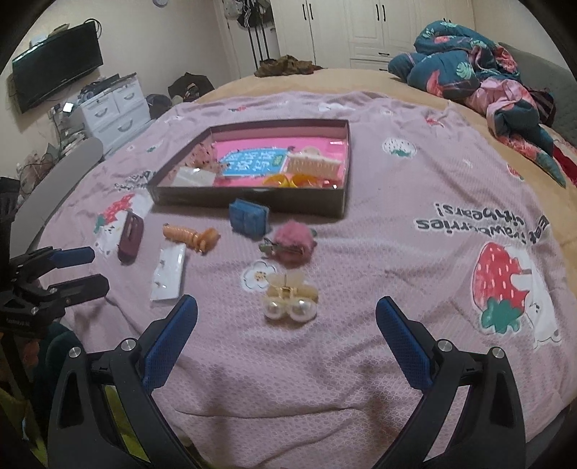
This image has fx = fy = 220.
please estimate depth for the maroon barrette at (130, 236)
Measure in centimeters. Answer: 25 centimeters
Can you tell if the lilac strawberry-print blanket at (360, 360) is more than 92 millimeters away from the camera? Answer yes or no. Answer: yes
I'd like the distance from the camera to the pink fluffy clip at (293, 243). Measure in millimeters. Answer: 199 millimeters
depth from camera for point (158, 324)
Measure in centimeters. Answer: 8 centimeters
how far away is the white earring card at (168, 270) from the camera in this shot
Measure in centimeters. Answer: 21 centimeters
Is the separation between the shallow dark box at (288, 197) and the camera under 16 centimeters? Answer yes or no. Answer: no
